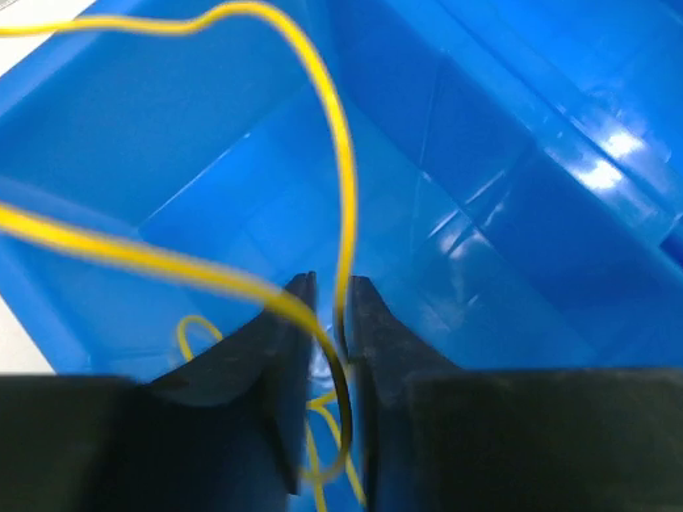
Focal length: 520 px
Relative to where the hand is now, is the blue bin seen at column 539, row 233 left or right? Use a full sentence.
From the hand's current position, the blue bin seen at column 539, row 233 is to the right.

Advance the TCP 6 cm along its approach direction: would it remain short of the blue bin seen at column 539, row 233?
nope

